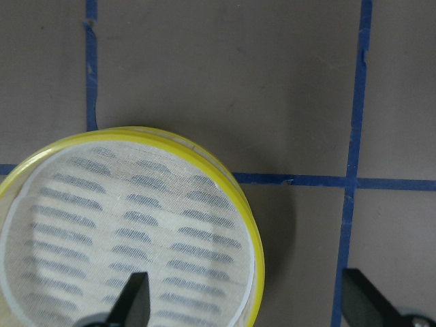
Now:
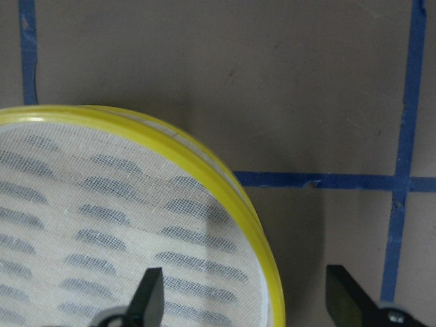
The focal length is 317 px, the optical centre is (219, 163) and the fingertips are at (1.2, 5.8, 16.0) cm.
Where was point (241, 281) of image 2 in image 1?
[236, 248]
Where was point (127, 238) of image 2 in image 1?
[159, 217]
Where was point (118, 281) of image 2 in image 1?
[152, 247]
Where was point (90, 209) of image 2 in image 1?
[135, 197]
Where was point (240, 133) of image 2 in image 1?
[237, 146]
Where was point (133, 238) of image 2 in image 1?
[164, 217]
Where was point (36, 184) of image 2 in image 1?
[99, 180]
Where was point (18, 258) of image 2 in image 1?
[84, 230]
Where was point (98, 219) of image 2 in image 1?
[140, 204]
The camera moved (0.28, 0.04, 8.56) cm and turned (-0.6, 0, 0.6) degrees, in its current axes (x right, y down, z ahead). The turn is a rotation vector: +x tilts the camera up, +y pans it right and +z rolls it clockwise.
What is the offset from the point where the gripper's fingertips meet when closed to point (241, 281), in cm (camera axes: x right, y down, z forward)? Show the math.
Same point in image 1: (236, 248)
Lens distortion: small
Corrected for the turn = (236, 248) rotated by (0.6, 0, -0.6) degrees = (237, 244)
Shift in y = 244 - 281 = -37 px
Pixels from centre = 244 - 163 = 81 px
Depth = (focal length * move down - pixels from centre * move ahead) / shift = (317 * 0.04 - 81 * 8.56) / (-37) = (12.68 - 693.36) / (-37) = -680.68 / (-37) = 18.4 cm
Right of the camera = (x - centre x) * depth / focal length = (241 - 219) * 18.4 / 317 = 1.3 cm
Down from the camera = (y - centre y) * depth / focal length = (281 - 163) * 18.4 / 317 = 6.8 cm
Offset = (right, down, depth) - fingertips = (1.3, 6.8, 18.4) - (1.2, 5.8, 16.0) = (0.1, 1.0, 2.4) cm
Between the fingers? no
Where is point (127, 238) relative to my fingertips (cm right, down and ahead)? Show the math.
Same point in image 1: (159, 217)
Lens distortion: small
Corrected for the turn = (159, 217) rotated by (0.6, 0, -0.6) degrees = (160, 214)
Shift in x = 160 - 127 = 33 px
Pixels from centre = 160 - 219 = -59 px
Depth = (focal length * move right - pixels from centre * move ahead) / shift = (317 * 0.28 - (-59) * 8.56) / 33 = (88.76 - (-505.04)) / 33 = 593.8 / 33 = 18.0 cm
Right of the camera = (x - centre x) * depth / focal length = (127 - 219) * 18.0 / 317 = -5.2 cm
Down from the camera = (y - centre y) * depth / focal length = (238 - 163) * 18.0 / 317 = 4.3 cm
Offset = (right, down, depth) - fingertips = (-5.2, 4.3, 18.0) - (1.2, 5.8, 16.0) = (-6.4, -1.5, 2.0) cm
Between the fingers? no
